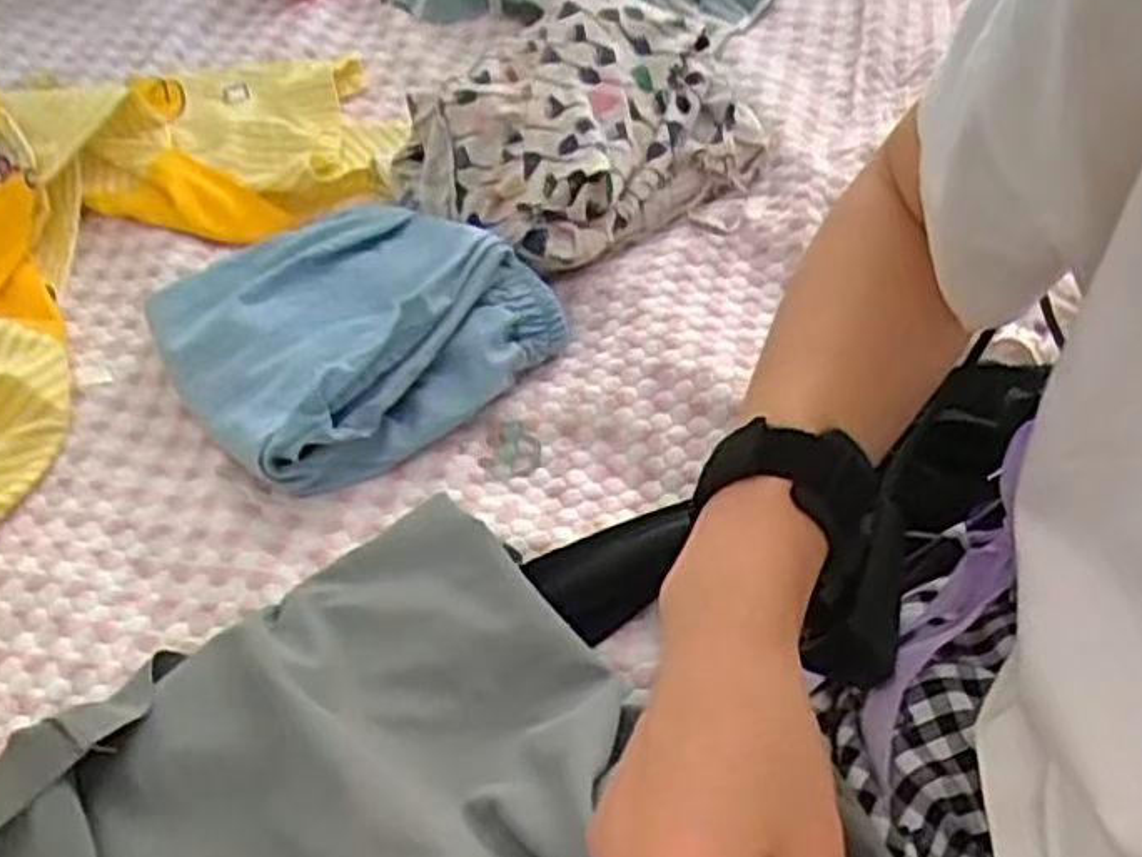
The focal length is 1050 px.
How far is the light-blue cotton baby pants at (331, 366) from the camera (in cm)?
69.7
